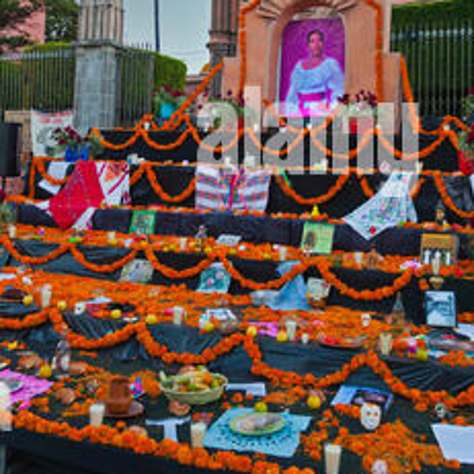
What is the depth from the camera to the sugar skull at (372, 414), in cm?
467.6
